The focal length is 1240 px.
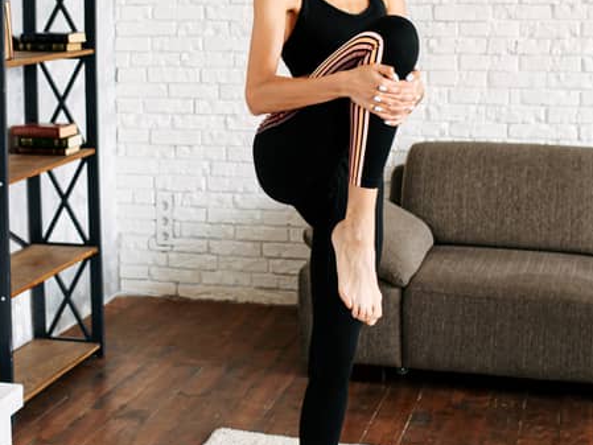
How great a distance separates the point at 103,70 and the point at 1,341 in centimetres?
182

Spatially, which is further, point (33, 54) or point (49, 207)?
point (49, 207)

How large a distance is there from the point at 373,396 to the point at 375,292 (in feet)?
5.00

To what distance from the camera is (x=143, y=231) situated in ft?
18.1

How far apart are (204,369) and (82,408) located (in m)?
0.60

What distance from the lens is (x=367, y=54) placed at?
254 cm

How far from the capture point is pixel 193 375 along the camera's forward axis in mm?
4414

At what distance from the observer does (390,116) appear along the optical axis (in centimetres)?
255

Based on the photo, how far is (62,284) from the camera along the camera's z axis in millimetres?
4606

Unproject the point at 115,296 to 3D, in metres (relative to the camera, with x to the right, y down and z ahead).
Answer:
(-0.81, 0.33, 5.51)

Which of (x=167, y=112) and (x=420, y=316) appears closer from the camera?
(x=420, y=316)

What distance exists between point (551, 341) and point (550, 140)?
1.13 m

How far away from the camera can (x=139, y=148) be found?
5.44m

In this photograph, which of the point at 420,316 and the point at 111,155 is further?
the point at 111,155

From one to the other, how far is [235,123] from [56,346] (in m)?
1.35

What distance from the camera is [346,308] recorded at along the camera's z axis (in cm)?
281

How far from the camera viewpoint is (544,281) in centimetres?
424

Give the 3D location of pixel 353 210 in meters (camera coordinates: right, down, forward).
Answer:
(0.12, -0.03, 2.66)

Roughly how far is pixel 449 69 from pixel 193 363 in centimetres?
161

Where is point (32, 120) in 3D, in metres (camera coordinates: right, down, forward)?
(-0.99, -0.38, 4.57)

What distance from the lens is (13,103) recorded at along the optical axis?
4.47 m
